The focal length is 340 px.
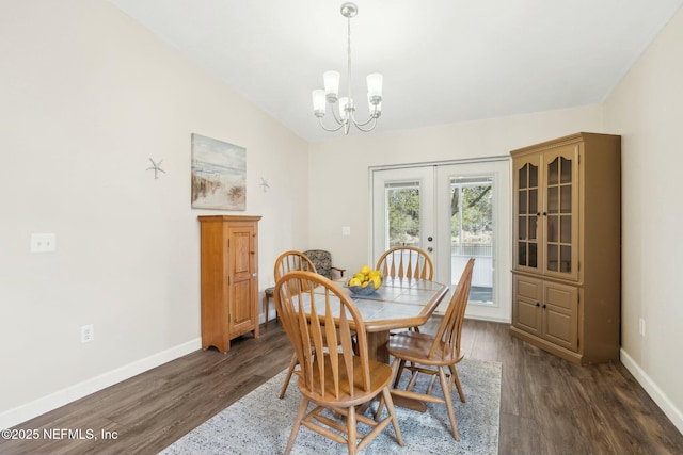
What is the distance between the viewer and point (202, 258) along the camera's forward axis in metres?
3.17

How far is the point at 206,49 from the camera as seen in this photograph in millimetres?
2965

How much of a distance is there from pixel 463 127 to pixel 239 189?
268cm

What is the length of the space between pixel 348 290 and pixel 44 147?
6.96 ft

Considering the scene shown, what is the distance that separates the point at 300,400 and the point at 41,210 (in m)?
2.03

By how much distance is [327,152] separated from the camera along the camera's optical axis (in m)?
4.83

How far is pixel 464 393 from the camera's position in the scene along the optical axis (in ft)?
7.49

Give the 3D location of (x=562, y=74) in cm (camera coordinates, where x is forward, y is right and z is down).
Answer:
(295, 193, -134)

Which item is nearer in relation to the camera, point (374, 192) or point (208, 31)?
point (208, 31)

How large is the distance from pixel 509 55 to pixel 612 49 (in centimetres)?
70

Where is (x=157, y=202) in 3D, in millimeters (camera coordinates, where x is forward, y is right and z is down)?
(2801, -1524, -203)

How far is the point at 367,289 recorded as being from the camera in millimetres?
2168

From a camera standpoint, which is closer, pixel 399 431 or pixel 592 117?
pixel 399 431

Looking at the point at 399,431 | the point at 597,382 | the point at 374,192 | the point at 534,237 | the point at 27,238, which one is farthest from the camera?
the point at 374,192

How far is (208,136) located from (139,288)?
152 centimetres

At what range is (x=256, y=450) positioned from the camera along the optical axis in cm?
173

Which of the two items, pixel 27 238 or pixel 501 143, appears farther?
pixel 501 143

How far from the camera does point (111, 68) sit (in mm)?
2469

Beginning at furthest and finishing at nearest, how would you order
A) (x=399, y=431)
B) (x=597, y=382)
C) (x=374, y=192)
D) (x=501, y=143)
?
(x=374, y=192) > (x=501, y=143) > (x=597, y=382) > (x=399, y=431)

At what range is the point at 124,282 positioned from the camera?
8.43 feet

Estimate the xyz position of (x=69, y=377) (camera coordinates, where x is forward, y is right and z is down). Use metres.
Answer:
(2.23, -1.79, 0.99)

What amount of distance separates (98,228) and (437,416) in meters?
2.58

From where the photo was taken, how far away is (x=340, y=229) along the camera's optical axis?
4.71 meters
